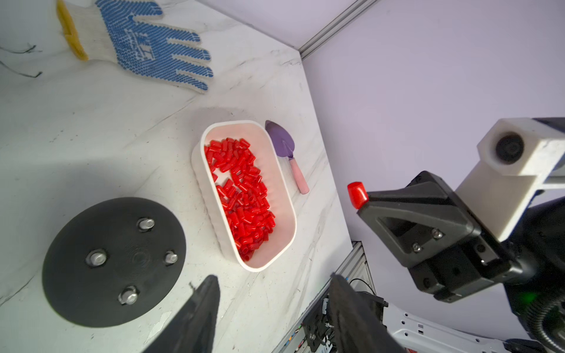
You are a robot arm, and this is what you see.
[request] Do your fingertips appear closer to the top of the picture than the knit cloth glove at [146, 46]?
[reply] Nope
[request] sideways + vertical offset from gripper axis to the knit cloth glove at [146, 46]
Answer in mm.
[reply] left: 221, up: 117
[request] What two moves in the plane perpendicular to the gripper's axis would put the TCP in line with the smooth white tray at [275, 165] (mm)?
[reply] left: 4, down: 87
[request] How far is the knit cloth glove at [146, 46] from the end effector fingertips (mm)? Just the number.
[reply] 411
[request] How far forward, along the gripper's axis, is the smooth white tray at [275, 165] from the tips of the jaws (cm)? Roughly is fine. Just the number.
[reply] 32
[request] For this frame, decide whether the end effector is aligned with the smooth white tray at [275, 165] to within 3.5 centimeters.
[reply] Nope
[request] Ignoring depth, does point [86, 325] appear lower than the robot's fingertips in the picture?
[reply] Yep
